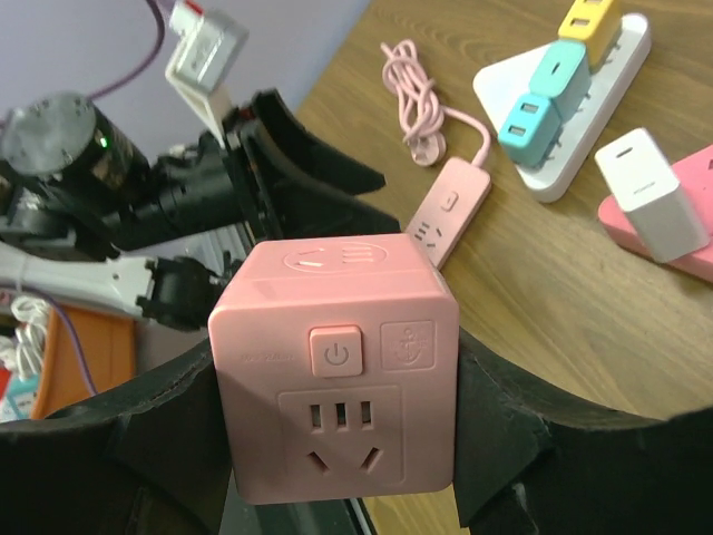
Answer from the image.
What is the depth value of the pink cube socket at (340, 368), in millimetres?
101 mm

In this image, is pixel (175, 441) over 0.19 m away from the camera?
no

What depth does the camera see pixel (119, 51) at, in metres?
0.626 m

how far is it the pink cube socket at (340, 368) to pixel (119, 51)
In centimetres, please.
71.1 cm

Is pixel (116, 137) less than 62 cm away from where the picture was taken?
yes

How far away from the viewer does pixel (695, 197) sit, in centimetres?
26.3 cm

